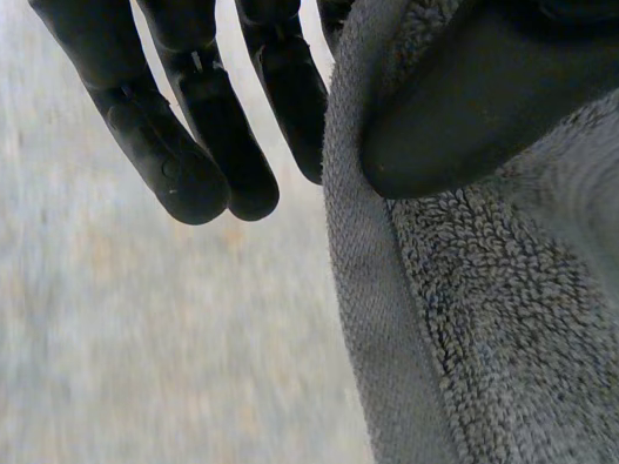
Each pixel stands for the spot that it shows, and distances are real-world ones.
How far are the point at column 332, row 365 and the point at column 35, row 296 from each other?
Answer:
33.0 centimeters
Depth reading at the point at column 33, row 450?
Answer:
47.3 centimeters
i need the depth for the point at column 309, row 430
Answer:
51.9 centimeters
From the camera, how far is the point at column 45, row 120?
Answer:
52.6 centimeters
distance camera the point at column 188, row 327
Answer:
51.7 centimeters
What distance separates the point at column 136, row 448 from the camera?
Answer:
48.8 centimeters
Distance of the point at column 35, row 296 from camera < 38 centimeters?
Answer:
no
